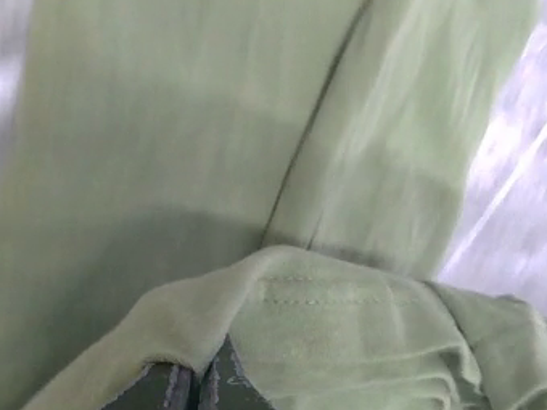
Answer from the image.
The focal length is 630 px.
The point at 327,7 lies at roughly 269 millimeters from the camera.
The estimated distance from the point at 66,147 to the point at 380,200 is 159 millimeters.
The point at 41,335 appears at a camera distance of 230 millimeters.
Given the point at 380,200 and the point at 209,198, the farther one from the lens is the point at 380,200.
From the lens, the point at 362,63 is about 280 millimeters away.
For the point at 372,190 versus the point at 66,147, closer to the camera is the point at 66,147.
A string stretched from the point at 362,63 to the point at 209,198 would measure 88 millimeters.
